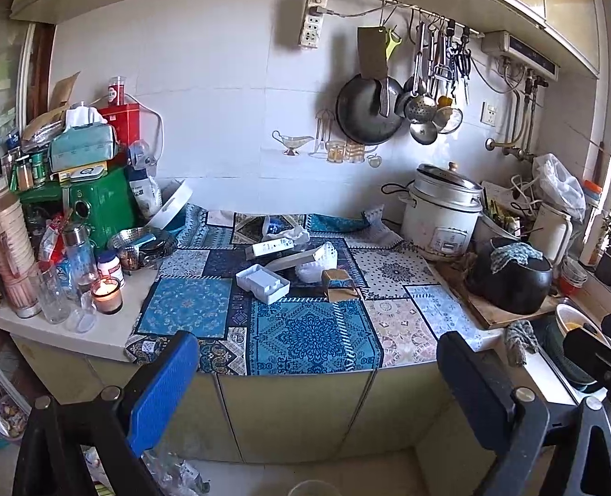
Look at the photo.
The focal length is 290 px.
Relative to the camera, the point at x=205, y=303 sits at a depth of 572 mm.
A string stretched from the point at x=280, y=191 to the point at x=490, y=152 would measure 807 mm.
The point at x=490, y=152 appears at a camera distance of 884 mm.
The photo places the point at x=280, y=191 at a depth of 885 mm.
Relative to the camera, the point at x=355, y=125 sits at a depth of 753 mm.
